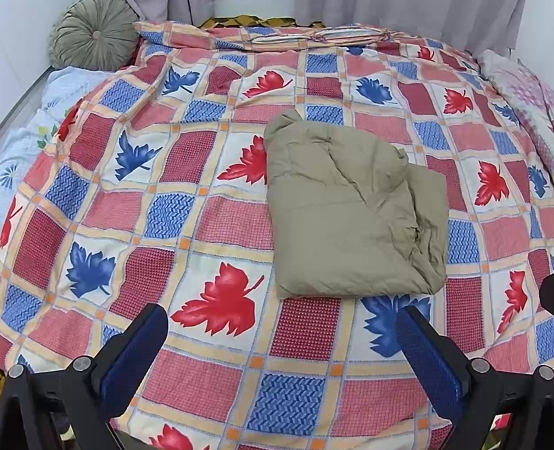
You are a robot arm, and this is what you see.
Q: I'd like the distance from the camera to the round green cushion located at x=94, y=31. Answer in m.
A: 0.621
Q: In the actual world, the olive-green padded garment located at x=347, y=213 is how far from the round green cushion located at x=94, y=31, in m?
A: 1.044
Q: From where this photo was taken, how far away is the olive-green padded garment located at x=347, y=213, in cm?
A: 39.3
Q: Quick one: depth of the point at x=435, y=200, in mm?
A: 412
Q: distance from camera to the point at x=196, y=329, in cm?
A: 40.6
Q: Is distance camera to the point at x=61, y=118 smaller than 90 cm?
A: Yes.
